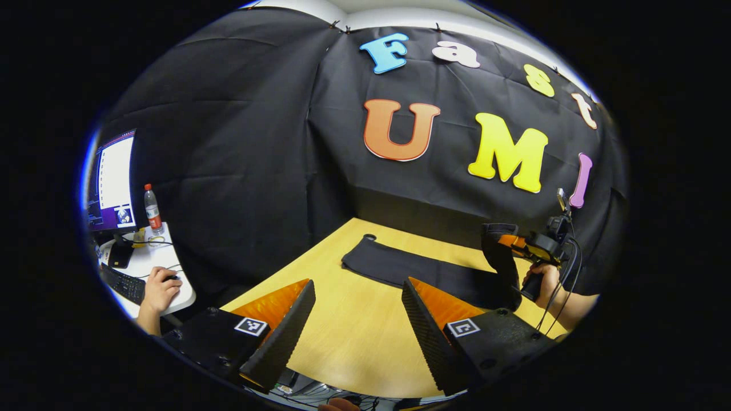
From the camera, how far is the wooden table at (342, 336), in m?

0.264 m

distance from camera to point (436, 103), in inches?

22.8 in

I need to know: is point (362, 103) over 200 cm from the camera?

nope

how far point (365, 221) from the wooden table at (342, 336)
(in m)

0.621 m

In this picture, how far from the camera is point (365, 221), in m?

0.846 m

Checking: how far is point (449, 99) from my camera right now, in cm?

55.0 cm

